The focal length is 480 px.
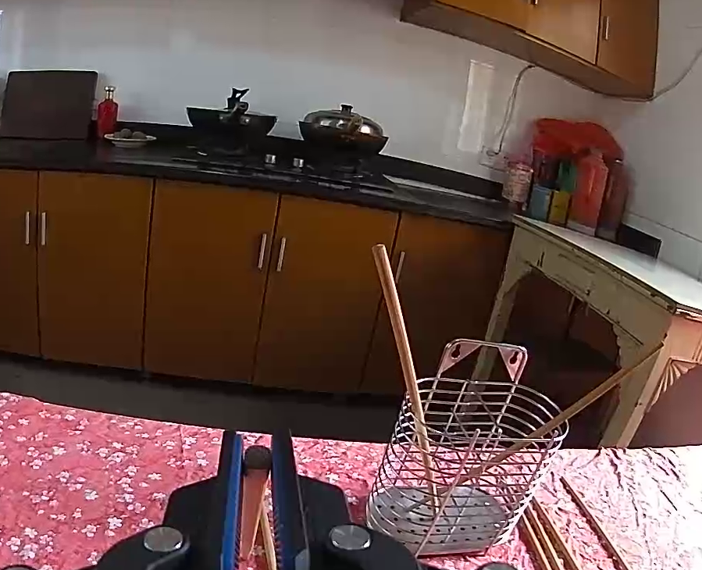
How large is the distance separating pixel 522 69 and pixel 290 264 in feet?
4.827

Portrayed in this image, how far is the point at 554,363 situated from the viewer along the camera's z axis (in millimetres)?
1327

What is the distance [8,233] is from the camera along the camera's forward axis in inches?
49.50

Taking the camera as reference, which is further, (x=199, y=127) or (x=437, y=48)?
(x=437, y=48)

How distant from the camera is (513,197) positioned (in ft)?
6.777

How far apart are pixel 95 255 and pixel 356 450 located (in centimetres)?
121.0

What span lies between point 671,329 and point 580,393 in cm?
53.1

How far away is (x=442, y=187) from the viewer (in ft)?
6.802

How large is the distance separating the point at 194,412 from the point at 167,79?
4.281 ft

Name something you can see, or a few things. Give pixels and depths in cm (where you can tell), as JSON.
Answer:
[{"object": "old cream side table", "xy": [643, 301], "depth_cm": 92.7}, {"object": "red flowered tablecloth", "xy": [11, 504], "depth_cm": 28.2}, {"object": "wooden chopstick", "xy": [253, 504]}]

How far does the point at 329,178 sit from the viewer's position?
1.560 metres

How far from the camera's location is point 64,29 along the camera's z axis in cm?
154.8

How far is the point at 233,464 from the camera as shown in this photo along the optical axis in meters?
0.099

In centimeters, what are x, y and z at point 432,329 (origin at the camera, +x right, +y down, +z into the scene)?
(29.1, 15.0, 168.0)

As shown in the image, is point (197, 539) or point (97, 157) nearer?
point (197, 539)

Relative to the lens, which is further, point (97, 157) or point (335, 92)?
point (335, 92)

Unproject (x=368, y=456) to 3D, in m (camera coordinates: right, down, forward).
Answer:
(0.022, 0.177, 0.481)

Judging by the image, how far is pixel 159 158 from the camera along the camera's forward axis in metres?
1.431
